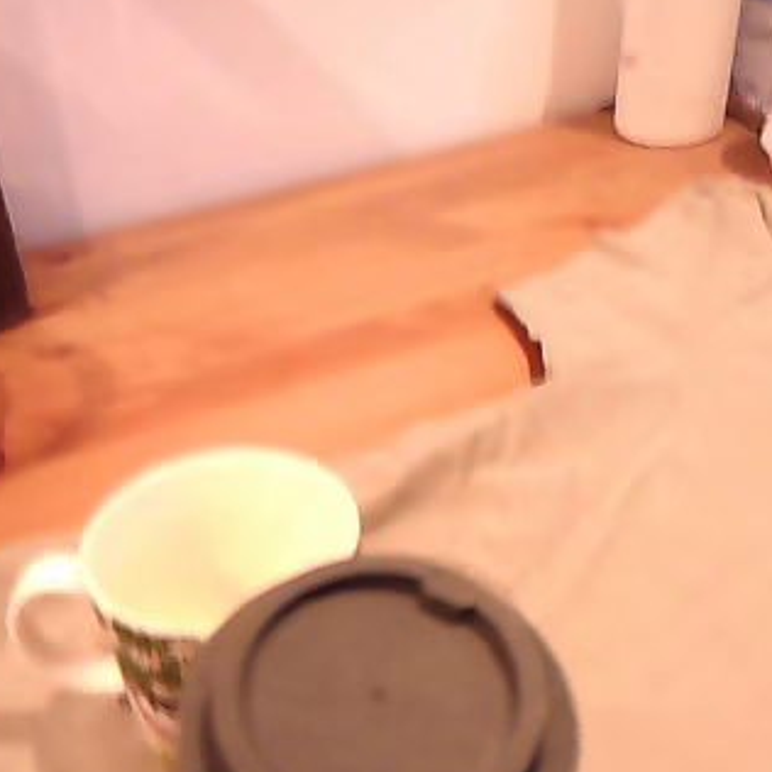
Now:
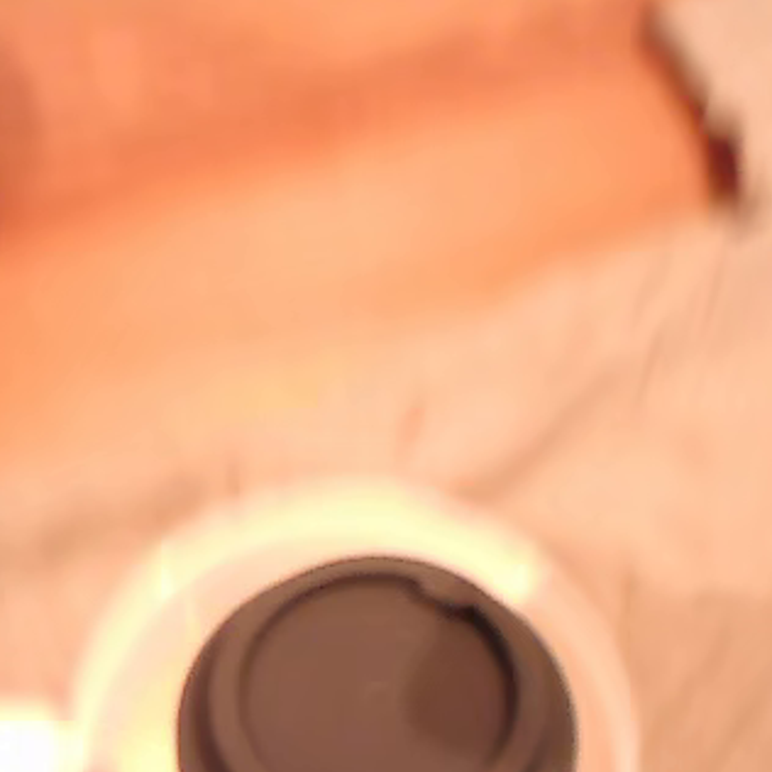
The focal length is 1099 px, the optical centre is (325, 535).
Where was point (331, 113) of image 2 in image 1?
[292, 364]
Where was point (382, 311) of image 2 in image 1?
[316, 454]
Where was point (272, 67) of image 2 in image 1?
[257, 345]
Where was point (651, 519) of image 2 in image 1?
[476, 535]
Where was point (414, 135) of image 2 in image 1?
[343, 369]
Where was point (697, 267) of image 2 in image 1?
[509, 406]
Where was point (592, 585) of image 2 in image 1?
hidden
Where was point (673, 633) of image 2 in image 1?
hidden
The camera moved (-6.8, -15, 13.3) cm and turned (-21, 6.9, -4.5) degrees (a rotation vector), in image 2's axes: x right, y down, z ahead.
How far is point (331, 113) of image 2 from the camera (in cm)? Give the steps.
In image 1: (292, 364)
Lens distortion: small
Corrected for the turn = (292, 364) rotated by (21, -6.9, 4.5) degrees = (176, -109)
Disparity in y = -109 - 113 = -222 px
Pixels from centre = -109 - 535 = -644 px
Depth = (focal length * move down - pixels from centre * move ahead) / disparity = (1099 * (-15) - (-644) * 13.3) / (-222) = (-16485 - (-8565.2)) / (-222) = -7919.8 / (-222) = 35.7 cm
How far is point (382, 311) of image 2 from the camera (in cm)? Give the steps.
In image 1: (316, 454)
Lens distortion: small
Corrected for the turn = (316, 454) rotated by (21, -6.9, 4.5) degrees = (198, 9)
Disparity in y = 9 - 311 = -302 px
Pixels from centre = 9 - 535 = -526 px
Depth = (focal length * move down - pixels from centre * move ahead) / disparity = (1099 * (-15) - (-526) * 13.3) / (-302) = (-16485 - (-6995.8)) / (-302) = -9489.2 / (-302) = 31.4 cm
